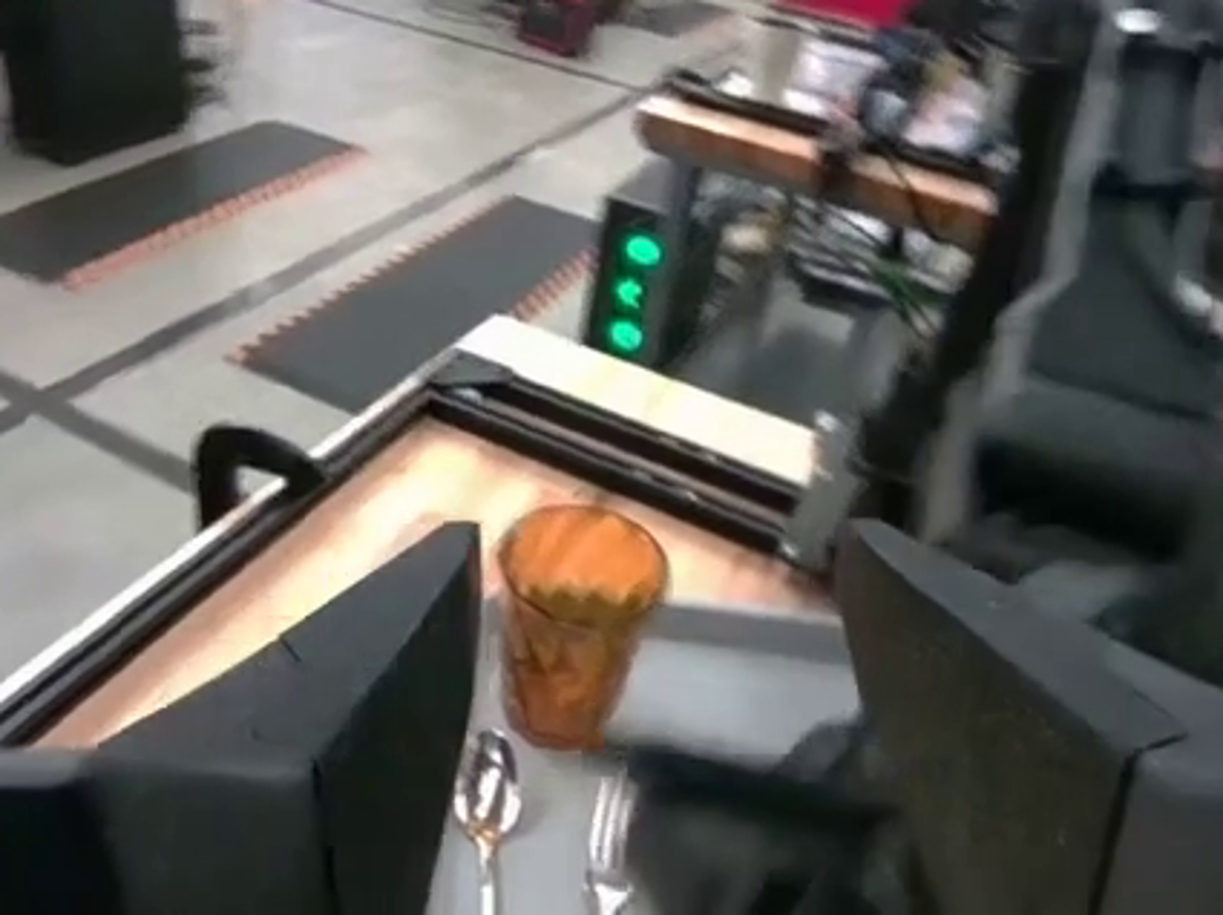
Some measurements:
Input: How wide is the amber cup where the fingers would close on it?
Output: 2.9 inches
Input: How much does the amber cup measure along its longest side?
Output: 5.4 inches
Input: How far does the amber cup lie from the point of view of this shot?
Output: 19.4 inches
